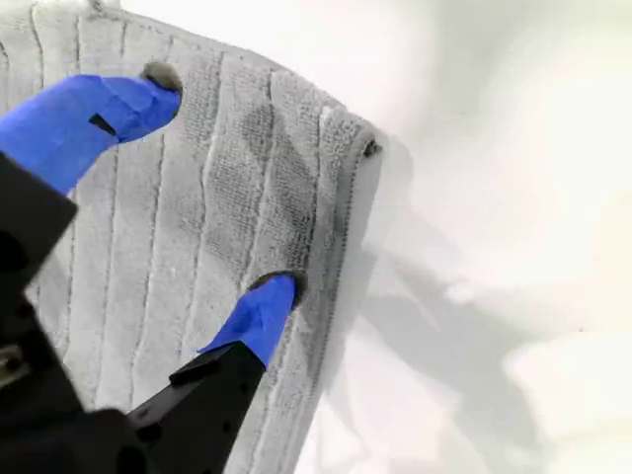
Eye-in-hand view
Measured from the camera, the spot at (558, 105) is 117 millimetres away.
Looking through the camera, the spot at (557, 139) is about 119 millimetres away.
From the lens, the spot at (88, 387) is about 228 millimetres away.
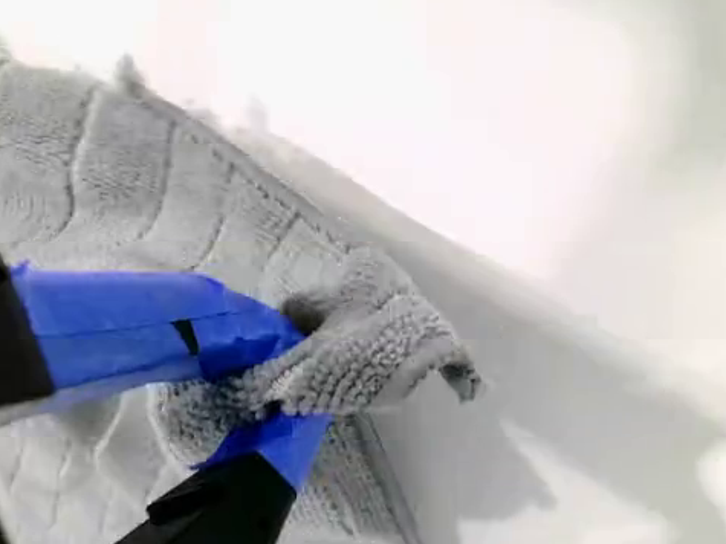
Measured from the camera, the spot at (87, 32) is 201 millimetres away.
Looking through the camera, the spot at (560, 459) is about 185 millimetres away.
From the lens, the spot at (179, 260) is about 175 millimetres away.
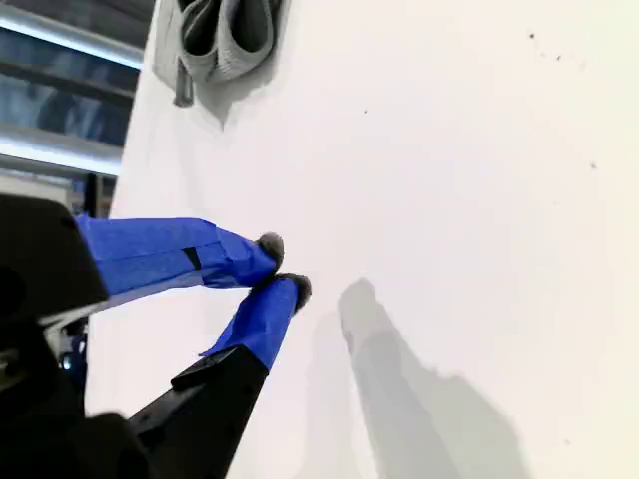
Measured from the camera, the spot at (484, 448) is 101 millimetres away.
Looking through the camera, the spot at (611, 65) is about 84 millimetres away.
From the lens, the spot at (564, 127) is about 91 millimetres away.
